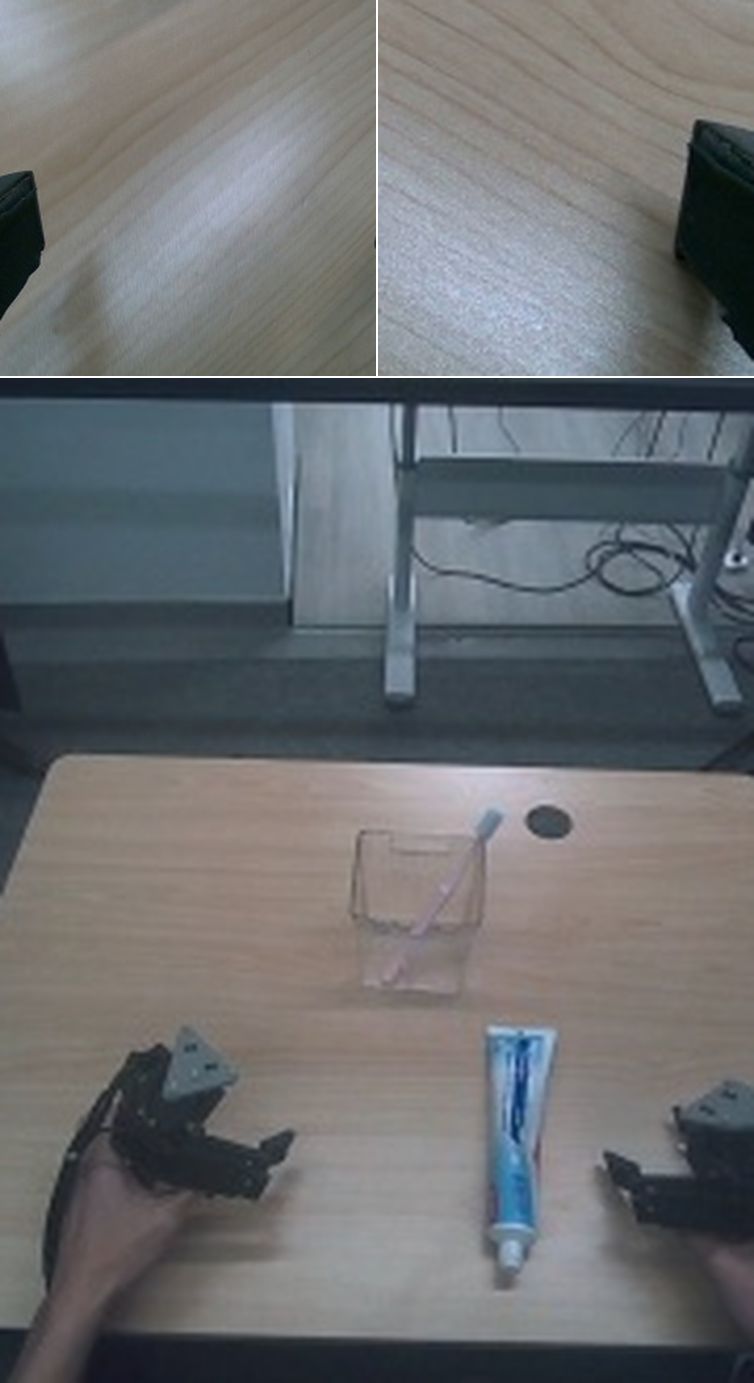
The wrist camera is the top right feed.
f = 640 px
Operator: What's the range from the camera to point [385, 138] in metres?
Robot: Roughly 0.111 meters.
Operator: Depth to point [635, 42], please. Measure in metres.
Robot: Roughly 0.131 meters from the viewpoint.
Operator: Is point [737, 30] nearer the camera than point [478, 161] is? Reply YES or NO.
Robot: NO.
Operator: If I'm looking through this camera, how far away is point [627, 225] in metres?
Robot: I'd say 0.115 meters.
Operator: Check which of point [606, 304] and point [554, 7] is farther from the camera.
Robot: The more distant is point [554, 7].
